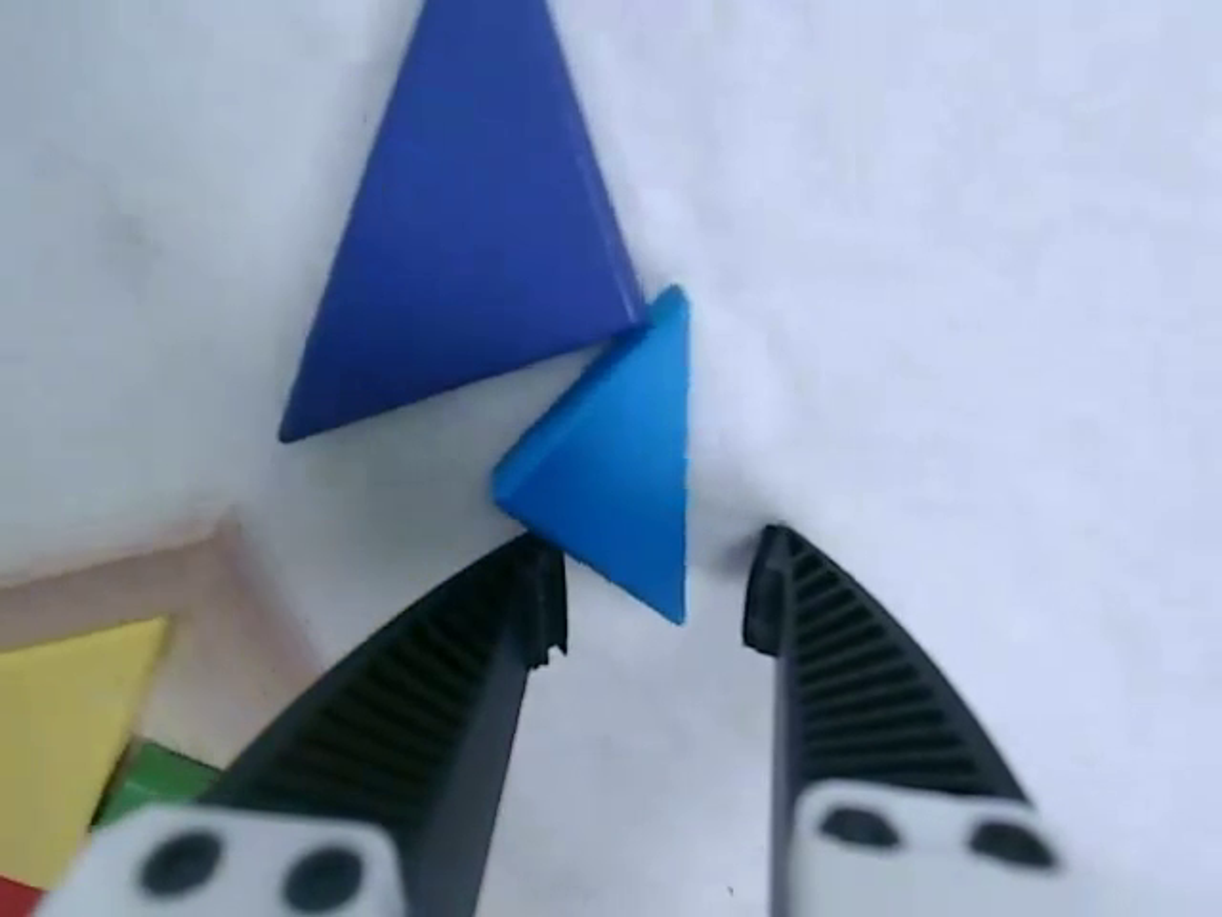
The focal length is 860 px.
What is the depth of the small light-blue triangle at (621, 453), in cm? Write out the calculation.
Physical size ≈ 2.5 cm
Edge pixels: (505, 452), (688, 455)
Size in the image = sqrt((688 - 505)^2 + (455 - 452)^2) = 183 px
Depth = focal length * physical size / size in the image = 860 * 2.5 / 183 = 11.7 cm
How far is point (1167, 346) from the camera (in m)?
0.107
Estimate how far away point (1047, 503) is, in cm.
11.7
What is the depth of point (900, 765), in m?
0.086
